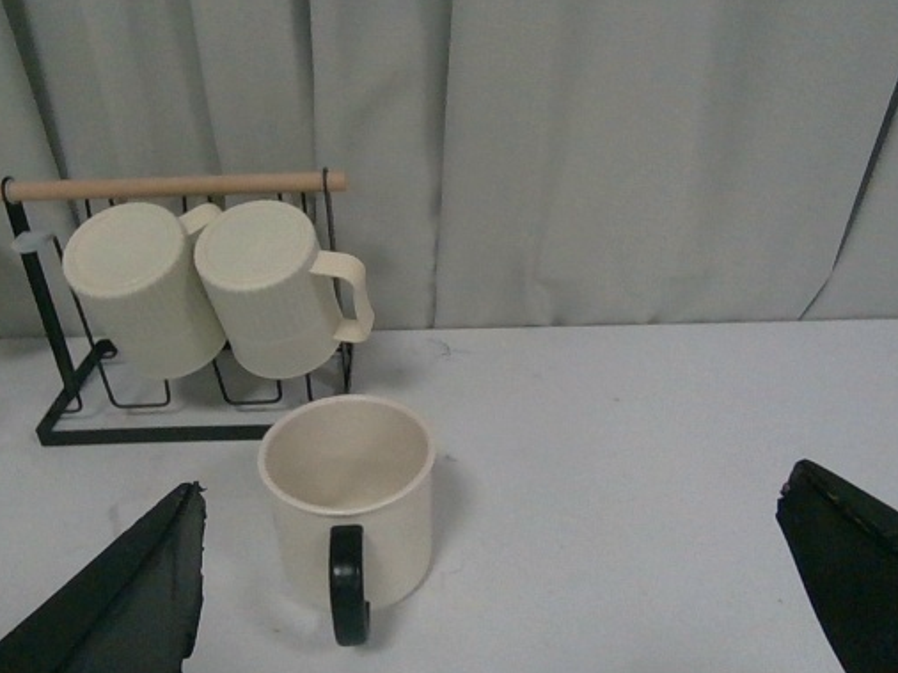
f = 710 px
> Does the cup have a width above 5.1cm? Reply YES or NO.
YES
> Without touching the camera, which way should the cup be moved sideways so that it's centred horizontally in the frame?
Right
